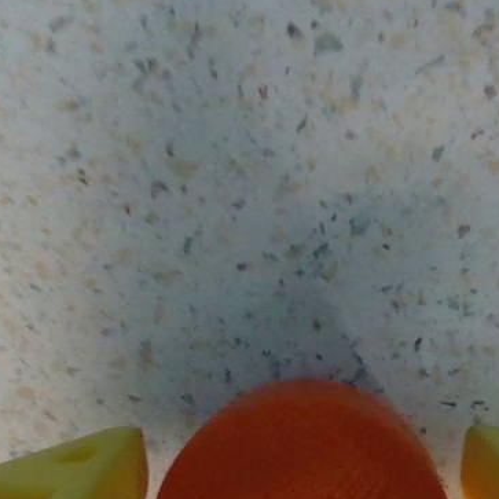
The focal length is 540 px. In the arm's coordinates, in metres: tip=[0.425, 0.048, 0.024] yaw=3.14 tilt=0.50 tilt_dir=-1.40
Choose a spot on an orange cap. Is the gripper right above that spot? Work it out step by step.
Orange cap: at (301, 484)
Spot straight below the gripper: (304, 455)
Offset right in the image ≈ 0.000 m
Offset up in the image ≈ -0.002 m
Image right, in the arm's axes = (cos(yaw), sin(yaw)) = (cos(3.14), sin(3.14)) = (-1.000, 0.002)
Image up, in the arm's axes = (-sin(yaw), cos(yaw)) = (-0.002, -1.000)
Move = offset right × image right + offset up × image up = 0.000 × (-1.000, 0.002) + (-0.002) × (-0.002, -1.000) = (0.000, 0.002) m
Goal = tip + move = (0.425, 0.048) + (0.000, 0.002) = (0.425, 0.050) m
Distance to move = √(0.000² + 0.002²) = 0.002 m
Lined up (within 0.02 m)? 0.002 < 0.02, so yes
